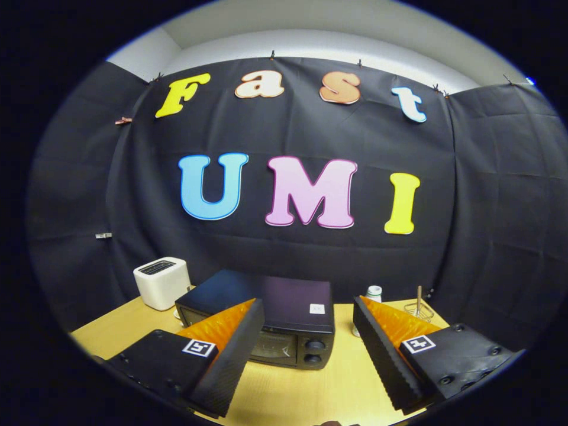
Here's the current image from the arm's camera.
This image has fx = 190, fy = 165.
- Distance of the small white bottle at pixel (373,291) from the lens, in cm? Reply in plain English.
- The z-distance from the camera to the small white bottle at pixel (373,291) is 42.5 cm.
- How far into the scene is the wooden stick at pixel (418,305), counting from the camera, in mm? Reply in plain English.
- Relative to the camera, the wooden stick at pixel (418,305) sits at a depth of 428 mm.
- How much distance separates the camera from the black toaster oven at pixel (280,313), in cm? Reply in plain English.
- The distance between the lens and the black toaster oven at pixel (280,313) is 32.5 cm.
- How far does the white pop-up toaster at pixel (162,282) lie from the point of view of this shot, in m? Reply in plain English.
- The estimated depth of the white pop-up toaster at pixel (162,282) from the camera is 0.509 m.
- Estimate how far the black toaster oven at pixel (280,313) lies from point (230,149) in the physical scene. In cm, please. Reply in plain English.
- The Euclidean distance from point (230,149) to the black toaster oven at pixel (280,313) measures 73.3 cm.
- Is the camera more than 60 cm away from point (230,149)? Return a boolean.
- true
